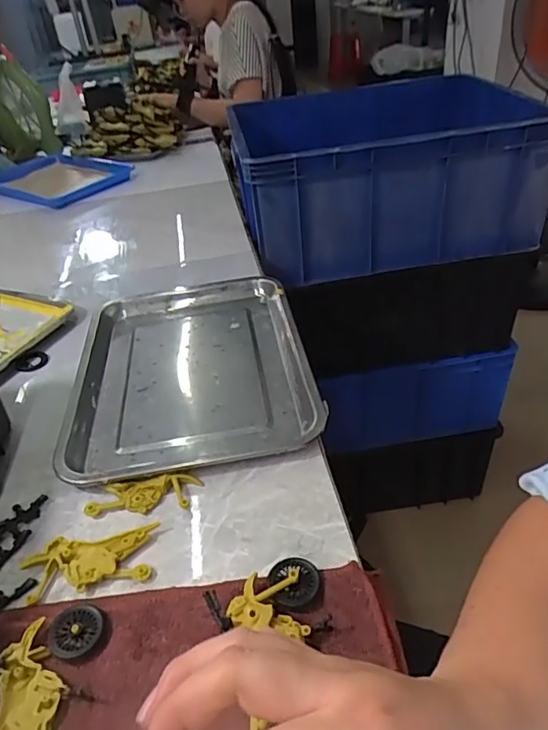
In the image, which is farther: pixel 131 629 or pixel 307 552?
pixel 307 552

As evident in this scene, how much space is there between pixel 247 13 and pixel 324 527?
5.573 feet

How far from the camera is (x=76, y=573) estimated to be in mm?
416

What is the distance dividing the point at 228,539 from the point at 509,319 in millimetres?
1288

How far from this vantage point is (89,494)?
0.489m

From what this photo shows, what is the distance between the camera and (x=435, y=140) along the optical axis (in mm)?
836

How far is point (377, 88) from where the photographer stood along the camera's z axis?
1.125 meters

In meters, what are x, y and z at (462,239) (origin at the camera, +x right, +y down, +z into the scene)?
(0.337, -0.226, 0.952)

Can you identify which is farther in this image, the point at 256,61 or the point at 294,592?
the point at 256,61

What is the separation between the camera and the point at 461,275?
129.1cm

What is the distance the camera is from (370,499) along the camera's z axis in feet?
4.503

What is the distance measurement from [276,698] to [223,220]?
3.264 ft

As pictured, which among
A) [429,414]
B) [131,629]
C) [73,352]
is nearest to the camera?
[131,629]

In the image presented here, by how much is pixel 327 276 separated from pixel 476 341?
0.708 m

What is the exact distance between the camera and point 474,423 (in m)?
1.260

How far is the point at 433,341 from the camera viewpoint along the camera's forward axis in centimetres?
143.5

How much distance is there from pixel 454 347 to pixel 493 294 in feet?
0.582

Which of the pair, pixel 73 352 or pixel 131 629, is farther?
pixel 73 352

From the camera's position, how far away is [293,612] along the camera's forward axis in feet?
1.195

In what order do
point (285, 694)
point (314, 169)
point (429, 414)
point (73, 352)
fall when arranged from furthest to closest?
point (429, 414), point (314, 169), point (73, 352), point (285, 694)

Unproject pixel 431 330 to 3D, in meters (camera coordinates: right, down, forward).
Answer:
(0.417, -0.090, 1.406)

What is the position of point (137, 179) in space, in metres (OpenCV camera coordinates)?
(-0.339, -0.462, 1.320)

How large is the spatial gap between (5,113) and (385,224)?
1.258m
